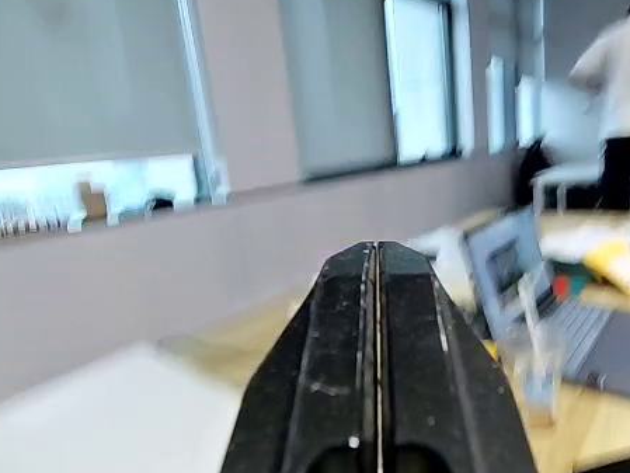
How far back from the lens is the surface at (338, 261)?
82 millimeters
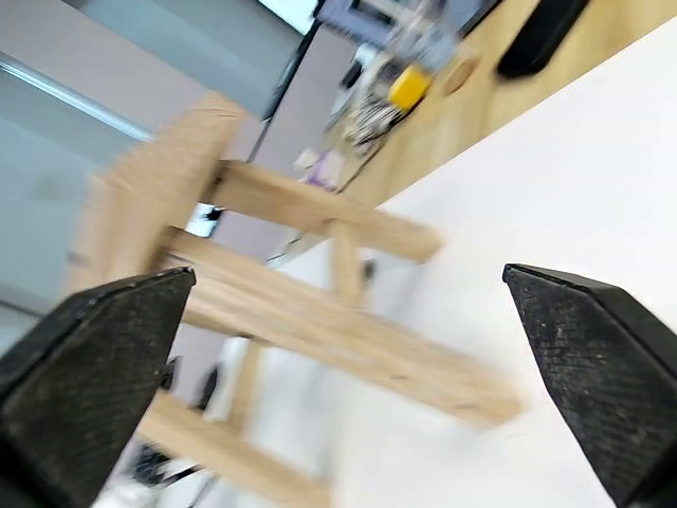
How far back from the lens is the surface at (572, 298)?
69 millimeters
